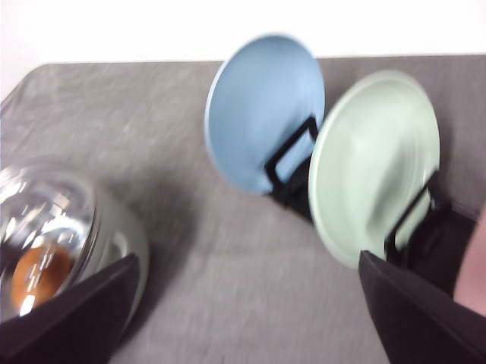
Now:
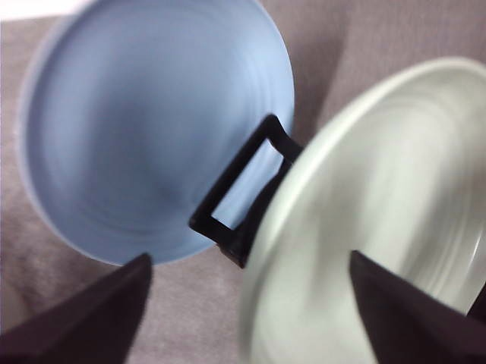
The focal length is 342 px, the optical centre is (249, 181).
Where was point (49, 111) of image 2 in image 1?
[214, 91]
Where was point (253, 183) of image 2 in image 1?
[295, 157]
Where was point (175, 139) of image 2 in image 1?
[258, 121]
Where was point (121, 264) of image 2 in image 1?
[226, 181]
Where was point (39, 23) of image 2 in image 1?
[139, 65]
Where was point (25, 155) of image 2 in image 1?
[205, 106]
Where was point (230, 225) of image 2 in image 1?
[281, 178]
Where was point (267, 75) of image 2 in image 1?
[310, 94]
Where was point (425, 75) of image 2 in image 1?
[387, 77]
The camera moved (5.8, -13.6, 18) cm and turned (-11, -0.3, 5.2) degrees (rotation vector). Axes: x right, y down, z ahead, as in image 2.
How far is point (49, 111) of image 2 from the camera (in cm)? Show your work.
In image 1: (214, 91)
Lens distortion: small
Corrected for the turn = (214, 91) rotated by (11, 0.3, -5.2) degrees = (202, 20)
Disparity in x = 202 − 49 = 153 px
Pixels from centre = 202 − 249 = -47 px
Depth = (focal length × move right − pixels from centre × move ahead) ÷ disparity = (342 × 5.8 − (-47) × 18) ÷ 153 = (1983.6 − (-846)) ÷ 153 = 2829.6 ÷ 153 = 18.5 cm
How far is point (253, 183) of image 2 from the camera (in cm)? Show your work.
In image 1: (295, 157)
Lens distortion: small
Corrected for the turn = (295, 157) rotated by (11, 0.3, -5.2) degrees = (293, 85)
Disparity in y = 85 − 183 = -98 px
Pixels from centre = 85 − 181 = -96 px
Depth = (focal length × move down − pixels from centre × move ahead) ÷ disparity = (342 × (-13.6) − (-96) × 18) ÷ (-98) = (-4651.2 − (-1728)) ÷ (-98) = -2923.2 ÷ (-98) = 29.8 cm
